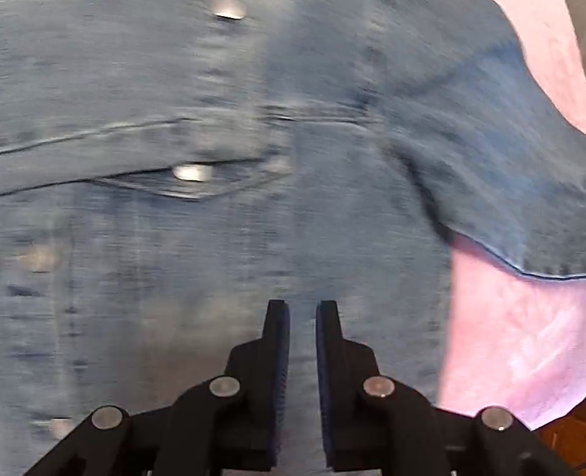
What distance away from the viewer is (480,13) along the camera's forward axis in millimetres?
261

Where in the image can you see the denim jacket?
[118,171]

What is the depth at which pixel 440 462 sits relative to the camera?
0.058 m

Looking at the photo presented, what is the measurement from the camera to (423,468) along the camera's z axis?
0.057 metres

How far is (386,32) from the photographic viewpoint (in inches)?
9.95

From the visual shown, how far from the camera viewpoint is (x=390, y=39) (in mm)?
253

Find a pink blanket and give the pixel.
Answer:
(516, 352)

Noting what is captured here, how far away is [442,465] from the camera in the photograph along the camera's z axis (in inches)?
2.24
